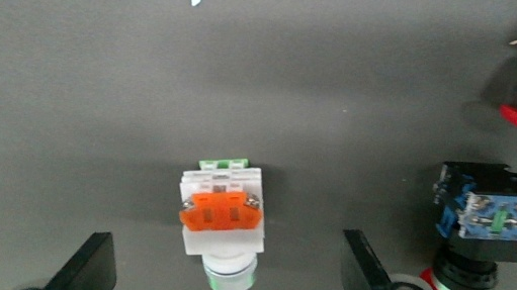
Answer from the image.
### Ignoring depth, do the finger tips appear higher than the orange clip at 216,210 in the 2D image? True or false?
False.

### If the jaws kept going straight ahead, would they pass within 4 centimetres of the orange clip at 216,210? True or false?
True.

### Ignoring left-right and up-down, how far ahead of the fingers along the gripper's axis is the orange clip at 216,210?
16 millimetres.

